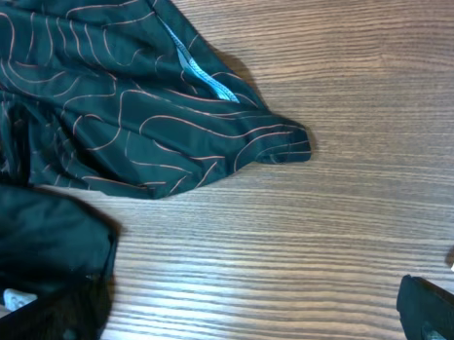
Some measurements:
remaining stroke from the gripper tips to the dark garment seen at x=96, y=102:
0.199 m
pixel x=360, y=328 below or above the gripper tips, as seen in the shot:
below
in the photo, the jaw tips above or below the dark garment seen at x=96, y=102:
below
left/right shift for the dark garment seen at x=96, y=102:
0.136 m left
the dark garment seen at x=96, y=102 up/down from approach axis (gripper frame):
0.015 m up
